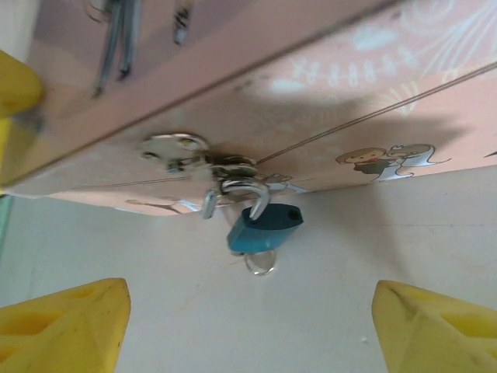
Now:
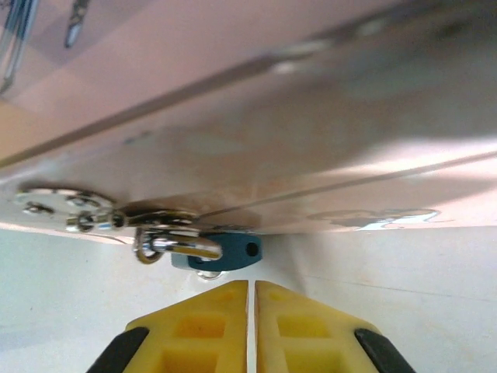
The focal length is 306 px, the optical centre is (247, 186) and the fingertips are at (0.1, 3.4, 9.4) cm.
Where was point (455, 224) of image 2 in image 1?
[453, 167]
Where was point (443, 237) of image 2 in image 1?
[446, 180]
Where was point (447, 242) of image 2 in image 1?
[449, 183]
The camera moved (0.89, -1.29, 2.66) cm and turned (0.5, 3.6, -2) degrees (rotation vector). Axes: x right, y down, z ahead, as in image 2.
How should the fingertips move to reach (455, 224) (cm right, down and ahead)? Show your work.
Same point in image 1: (453, 167)
Lens distortion: small
With the camera's turn undone = (453, 167) rotated by (-0.5, -3.6, 2) degrees = (427, 177)
Parallax in y = 177 - 224 = -47 px
Pixels from centre = 177 - 186 = -9 px
Depth = (focal length * move down - pixels from centre * move ahead) / parallax = (306 * (-1.29) - (-9) * 2.66) / (-47) = (-394.74 - (-23.94)) / (-47) = -370.8 / (-47) = 7.9 cm
Right of the camera = (x - centre x) * depth / focal length = (455 - 247) * 7.9 / 306 = 5.4 cm
Down from the camera = (y - centre y) * depth / focal length = (224 - 186) * 7.9 / 306 = 1.0 cm
From the fingertips = (right, down, depth) - fingertips = (5.4, 1.0, 7.9) - (0.1, 3.4, 9.4) = (5.3, -2.4, -1.5) cm
If I closed now, would that point be between the fingertips? no
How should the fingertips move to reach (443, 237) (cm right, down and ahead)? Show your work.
Same point in image 1: (446, 180)
Lens distortion: small
With the camera's turn undone = (446, 180) rotated by (-0.5, -3.6, 2) degrees = (420, 189)
Parallax in y = 189 - 237 = -48 px
Pixels from centre = 189 - 186 = 3 px
Depth = (focal length * move down - pixels from centre * move ahead) / parallax = (306 * (-1.29) - 3 * 2.66) / (-48) = (-394.74 - 7.98) / (-48) = -402.72 / (-48) = 8.4 cm
Right of the camera = (x - centre x) * depth / focal length = (443 - 247) * 8.4 / 306 = 5.4 cm
Down from the camera = (y - centre y) * depth / focal length = (237 - 186) * 8.4 / 306 = 1.4 cm
From the fingertips = (right, down, depth) - fingertips = (5.4, 1.4, 8.4) - (0.1, 3.4, 9.4) = (5.3, -2.0, -1.0) cm
If I closed now, would that point be between the fingertips? no
